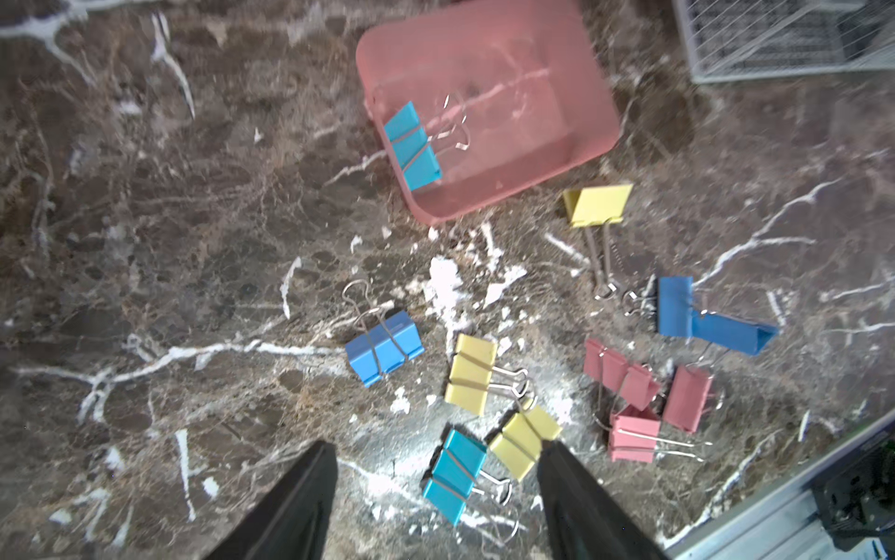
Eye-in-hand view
- Using the camera on the wrist, should the hand be nudged up or down to point right at the small yellow clip at (595, 205)?
- up
